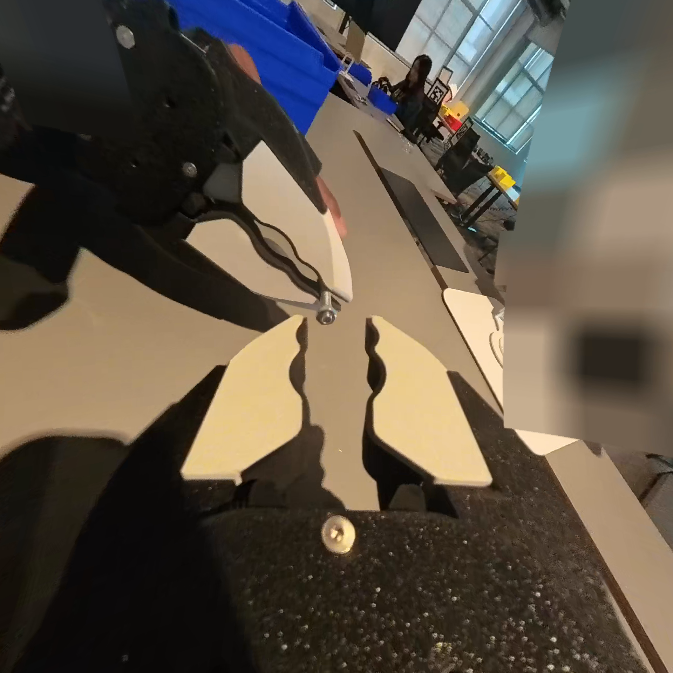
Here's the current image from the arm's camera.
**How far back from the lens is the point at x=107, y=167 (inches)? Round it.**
~5 inches

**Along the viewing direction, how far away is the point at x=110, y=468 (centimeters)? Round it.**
~13 centimeters

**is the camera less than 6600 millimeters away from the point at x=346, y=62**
Yep

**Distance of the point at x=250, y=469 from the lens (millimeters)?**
~63 millimeters

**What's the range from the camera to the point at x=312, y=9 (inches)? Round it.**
~158 inches

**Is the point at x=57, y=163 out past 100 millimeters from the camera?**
Yep

